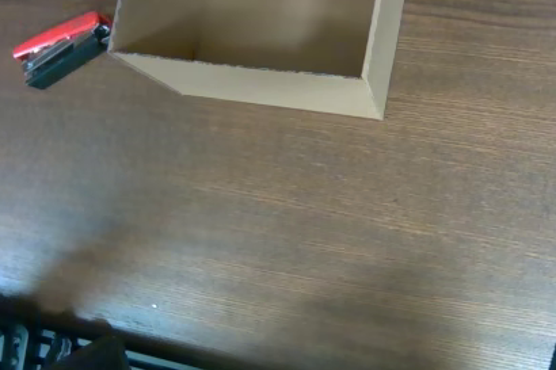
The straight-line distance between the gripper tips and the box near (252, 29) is 37 cm.
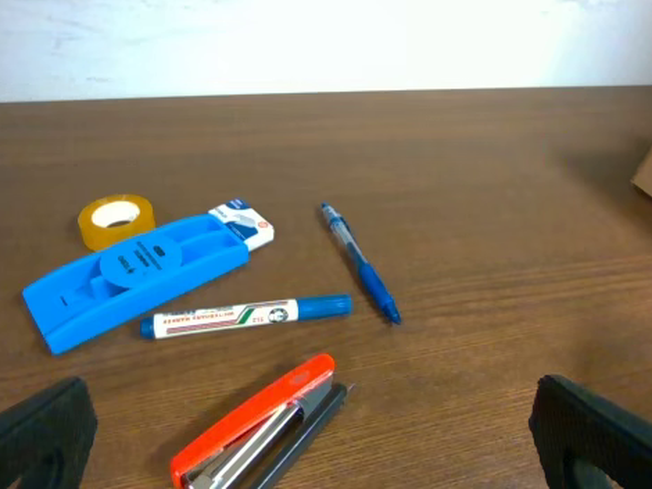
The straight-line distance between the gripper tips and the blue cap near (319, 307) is 21 cm.
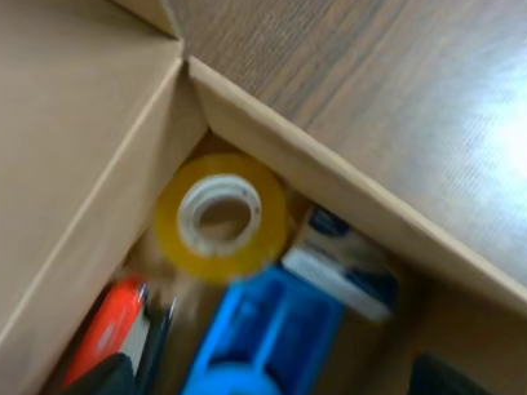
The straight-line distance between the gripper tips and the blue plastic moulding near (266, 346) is 10 cm.
